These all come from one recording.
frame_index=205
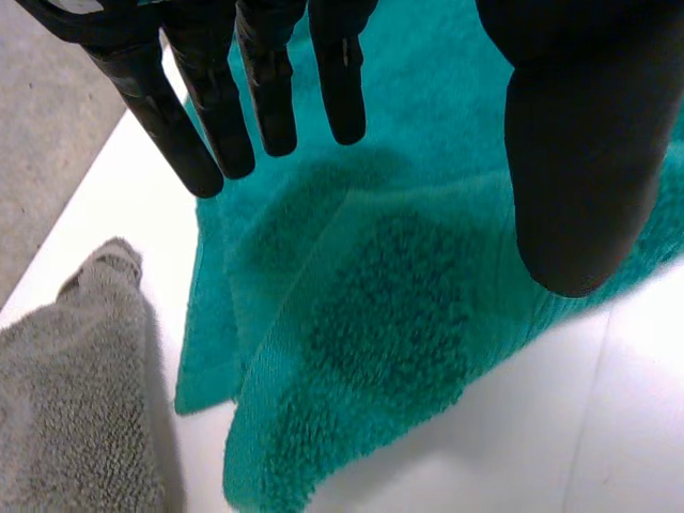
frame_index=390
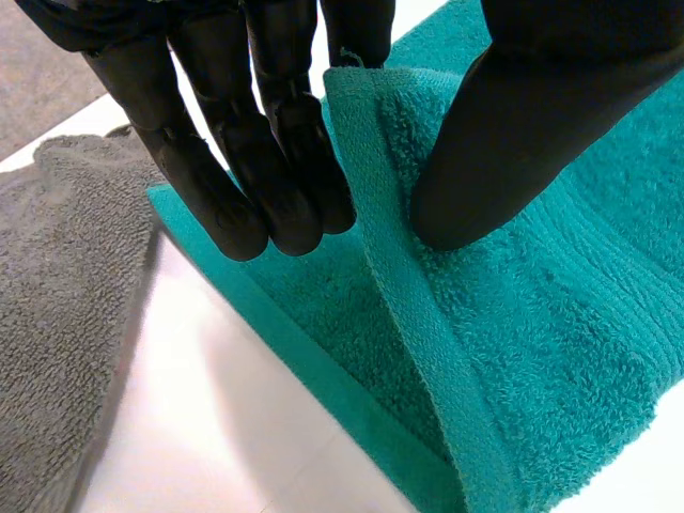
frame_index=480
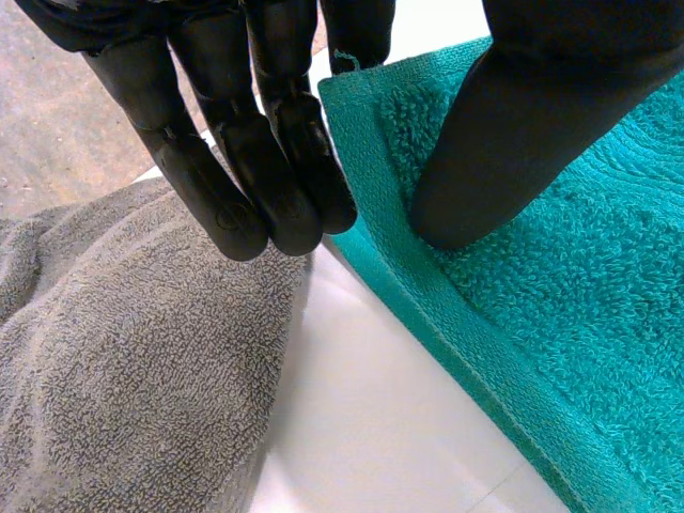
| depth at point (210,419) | 190 mm |
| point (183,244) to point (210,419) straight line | 111 mm |
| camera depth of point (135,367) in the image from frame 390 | 201 mm |
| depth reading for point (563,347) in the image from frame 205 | 139 mm |
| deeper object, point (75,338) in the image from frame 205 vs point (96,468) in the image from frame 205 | point (75,338) in the image from frame 205 |
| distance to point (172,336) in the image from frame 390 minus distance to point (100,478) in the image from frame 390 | 36 mm |
